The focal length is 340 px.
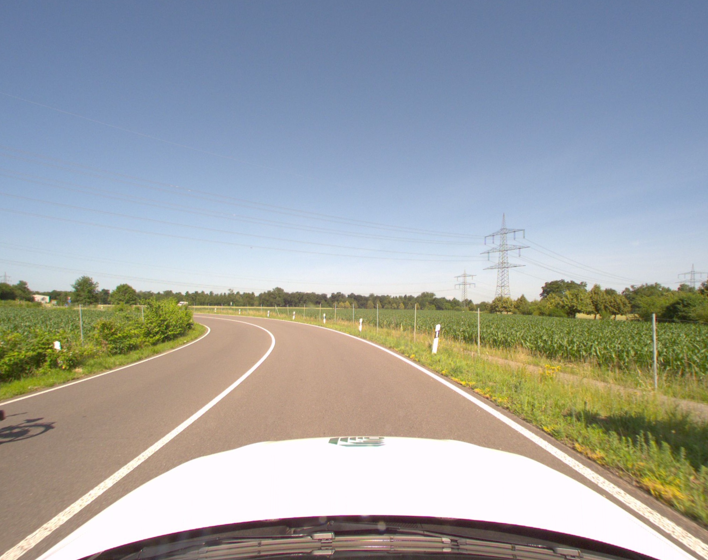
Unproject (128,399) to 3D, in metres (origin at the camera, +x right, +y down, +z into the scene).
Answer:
(-4.12, 2.16, 6.06)

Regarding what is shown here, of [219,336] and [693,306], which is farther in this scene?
[693,306]

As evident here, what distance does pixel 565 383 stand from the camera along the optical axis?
6209 millimetres

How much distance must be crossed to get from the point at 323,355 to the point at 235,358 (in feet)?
9.92

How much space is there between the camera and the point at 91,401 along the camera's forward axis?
20.0ft

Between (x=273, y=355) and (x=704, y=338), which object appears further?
(x=704, y=338)

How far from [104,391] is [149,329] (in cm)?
1085

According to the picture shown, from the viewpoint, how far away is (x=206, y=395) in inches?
243

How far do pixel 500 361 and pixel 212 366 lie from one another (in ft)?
26.2

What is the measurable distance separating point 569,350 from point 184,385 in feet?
47.3

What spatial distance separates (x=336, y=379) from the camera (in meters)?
7.29

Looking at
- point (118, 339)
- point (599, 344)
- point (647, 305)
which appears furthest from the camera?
point (647, 305)

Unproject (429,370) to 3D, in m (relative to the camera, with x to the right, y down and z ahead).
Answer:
(1.81, 2.14, 8.06)

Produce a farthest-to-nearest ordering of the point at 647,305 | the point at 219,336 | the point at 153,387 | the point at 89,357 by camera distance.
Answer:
the point at 647,305 > the point at 219,336 > the point at 89,357 > the point at 153,387

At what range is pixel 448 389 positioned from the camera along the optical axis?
6.21 m

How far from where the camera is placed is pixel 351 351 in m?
12.1

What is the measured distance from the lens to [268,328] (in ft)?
90.0

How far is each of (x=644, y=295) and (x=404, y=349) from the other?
4706 cm

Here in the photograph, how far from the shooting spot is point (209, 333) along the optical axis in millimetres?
24735

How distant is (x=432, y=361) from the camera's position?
893cm

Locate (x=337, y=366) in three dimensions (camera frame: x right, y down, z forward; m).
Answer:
(-0.43, 2.29, 8.95)

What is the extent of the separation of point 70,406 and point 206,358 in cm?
581

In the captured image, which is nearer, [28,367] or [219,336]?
[28,367]
